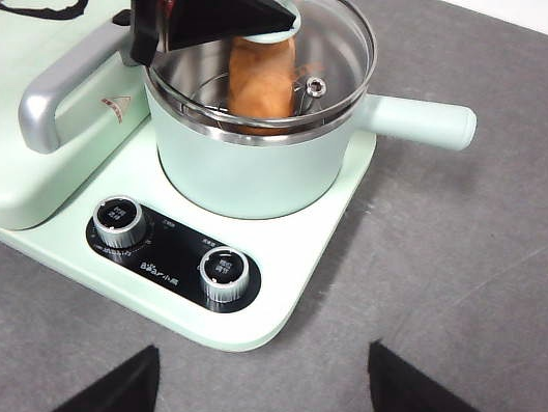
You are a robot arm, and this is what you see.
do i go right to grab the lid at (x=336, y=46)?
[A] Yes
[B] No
[A]
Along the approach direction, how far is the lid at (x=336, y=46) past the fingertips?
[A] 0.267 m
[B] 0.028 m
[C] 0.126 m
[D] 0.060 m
[A]
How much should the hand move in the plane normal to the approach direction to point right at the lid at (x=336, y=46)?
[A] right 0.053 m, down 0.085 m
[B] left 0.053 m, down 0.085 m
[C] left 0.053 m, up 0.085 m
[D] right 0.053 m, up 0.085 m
[D]
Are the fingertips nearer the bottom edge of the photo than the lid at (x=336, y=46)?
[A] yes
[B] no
[A]
